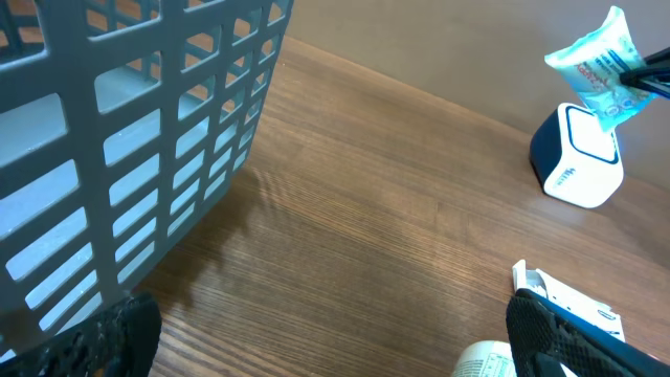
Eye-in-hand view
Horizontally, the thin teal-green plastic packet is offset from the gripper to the right.
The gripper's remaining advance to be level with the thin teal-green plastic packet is 337 millimetres.
